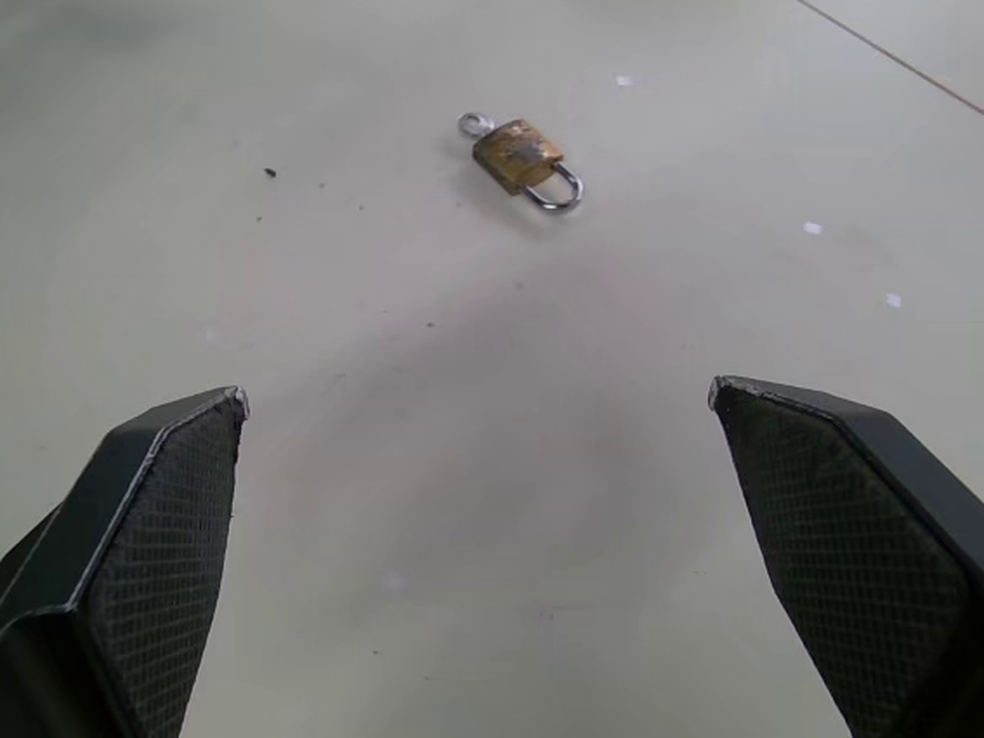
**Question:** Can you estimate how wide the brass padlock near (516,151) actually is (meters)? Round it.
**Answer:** about 0.02 m

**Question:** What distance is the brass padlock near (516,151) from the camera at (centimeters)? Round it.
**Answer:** about 22 cm

